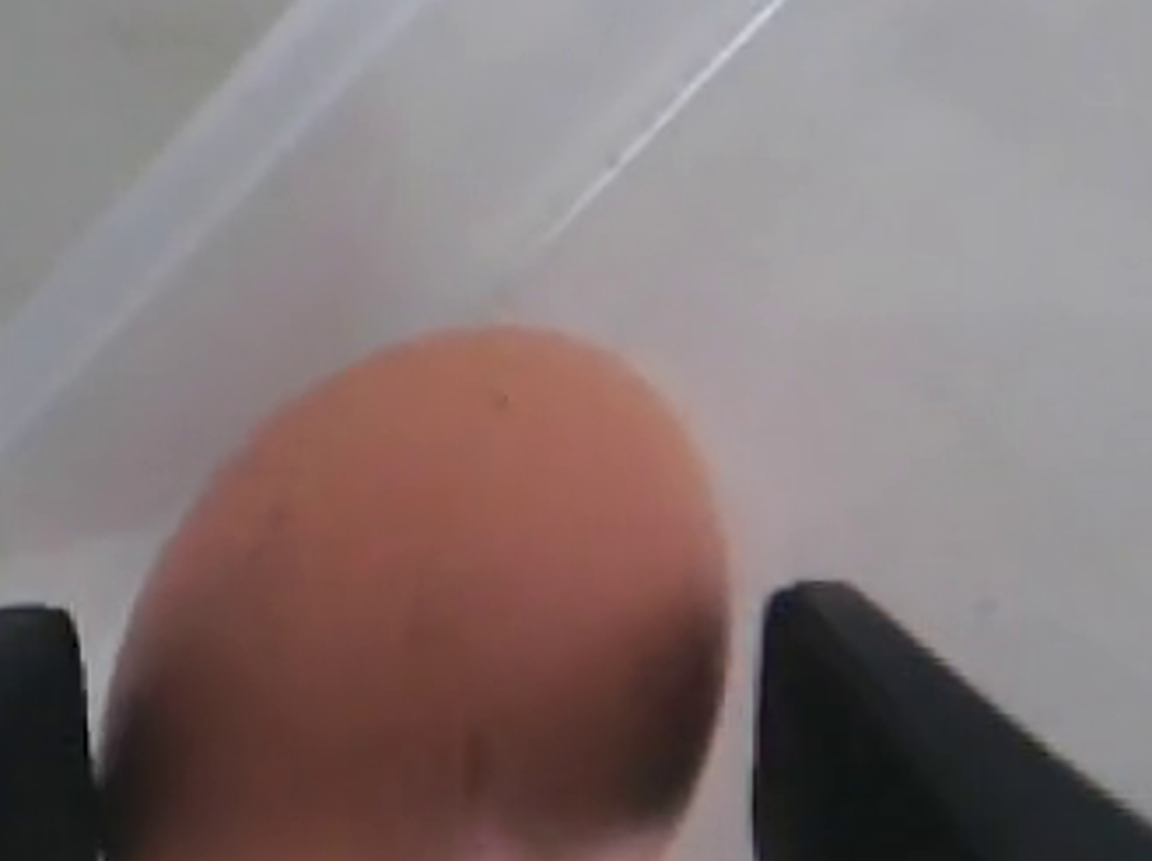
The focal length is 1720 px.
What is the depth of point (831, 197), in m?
0.153
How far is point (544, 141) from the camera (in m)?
0.162
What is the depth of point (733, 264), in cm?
15.6
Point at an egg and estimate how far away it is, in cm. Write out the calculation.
Pixel: (421, 698)
Endpoints: (171, 537), (655, 859)
Size in pixels = √((655 − 171)² + (859 − 537)²) = 581 px
Actual size ≈ 4.1 cm
Depth = focal length × actual size / size in pixels = 1720 × 4.1 / 581 = 12.1 cm
